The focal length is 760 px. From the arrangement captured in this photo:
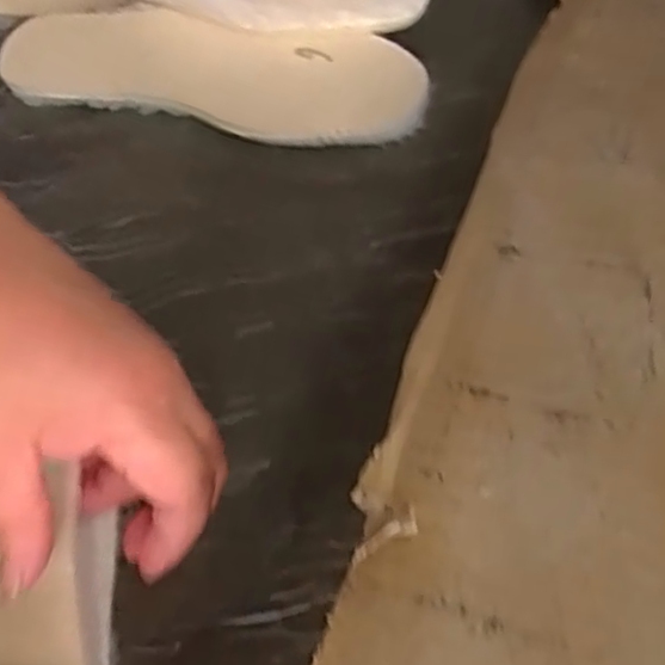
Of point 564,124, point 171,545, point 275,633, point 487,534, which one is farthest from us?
point 564,124

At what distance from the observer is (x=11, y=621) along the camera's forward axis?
258mm

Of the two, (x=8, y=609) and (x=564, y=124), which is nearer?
(x=8, y=609)

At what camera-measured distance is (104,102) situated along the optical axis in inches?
18.56

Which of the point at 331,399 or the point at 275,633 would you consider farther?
the point at 331,399

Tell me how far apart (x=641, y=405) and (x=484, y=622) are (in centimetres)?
8.4

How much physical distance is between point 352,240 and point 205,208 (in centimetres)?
9.0

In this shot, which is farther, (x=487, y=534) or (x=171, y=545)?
(x=171, y=545)

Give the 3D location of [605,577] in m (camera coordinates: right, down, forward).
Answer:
(0.066, 0.060, 0.185)

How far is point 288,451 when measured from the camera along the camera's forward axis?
12.74 inches

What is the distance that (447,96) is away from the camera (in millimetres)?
448

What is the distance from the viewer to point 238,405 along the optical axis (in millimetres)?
341

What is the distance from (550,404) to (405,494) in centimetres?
5.2

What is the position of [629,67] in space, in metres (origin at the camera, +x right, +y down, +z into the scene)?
(0.136, -0.122, 0.354)

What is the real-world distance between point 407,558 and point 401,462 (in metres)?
0.03

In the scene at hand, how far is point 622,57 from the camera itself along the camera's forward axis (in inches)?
14.23

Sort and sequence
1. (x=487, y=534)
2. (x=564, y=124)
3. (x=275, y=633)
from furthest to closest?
1. (x=564, y=124)
2. (x=275, y=633)
3. (x=487, y=534)

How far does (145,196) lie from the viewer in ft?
1.42

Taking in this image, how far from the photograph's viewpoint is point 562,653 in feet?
0.57

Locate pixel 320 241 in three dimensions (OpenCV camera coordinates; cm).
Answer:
(-0.7, -4.7, 39.6)

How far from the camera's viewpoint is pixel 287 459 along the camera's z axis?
322mm

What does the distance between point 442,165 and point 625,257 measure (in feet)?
0.57

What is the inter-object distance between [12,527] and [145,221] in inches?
8.68
